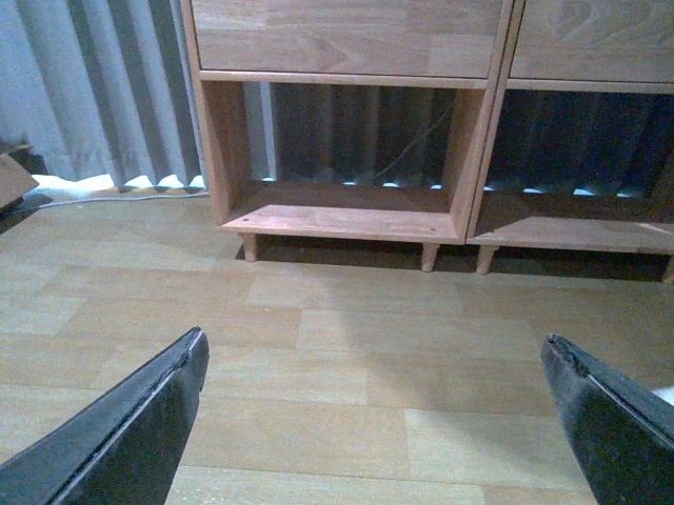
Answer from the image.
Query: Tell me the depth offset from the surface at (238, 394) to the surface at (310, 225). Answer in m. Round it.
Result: ~0.30 m
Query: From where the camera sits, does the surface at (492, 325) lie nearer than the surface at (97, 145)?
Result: yes
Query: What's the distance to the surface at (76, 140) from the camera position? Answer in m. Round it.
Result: ~1.34 m
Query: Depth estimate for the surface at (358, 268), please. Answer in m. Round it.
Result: ~1.11 m
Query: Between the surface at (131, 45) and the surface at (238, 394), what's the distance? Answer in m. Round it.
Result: ~1.05 m
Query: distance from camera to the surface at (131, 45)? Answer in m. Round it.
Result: ~1.20 m
